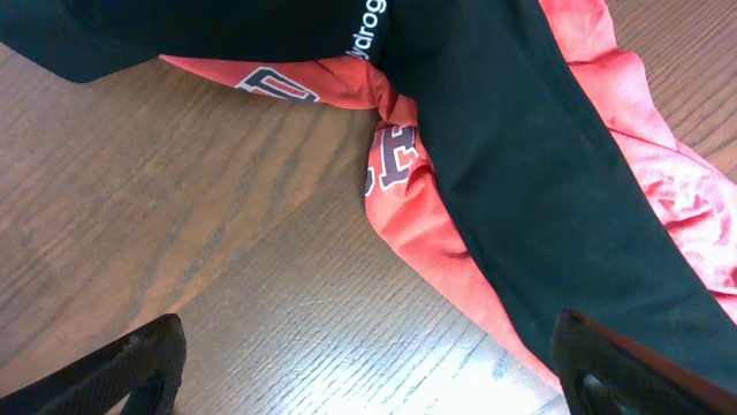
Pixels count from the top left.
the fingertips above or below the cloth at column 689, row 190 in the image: below
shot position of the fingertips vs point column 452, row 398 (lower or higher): higher
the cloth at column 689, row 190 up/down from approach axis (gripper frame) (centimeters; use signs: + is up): -2.3
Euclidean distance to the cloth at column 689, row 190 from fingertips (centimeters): 27.1
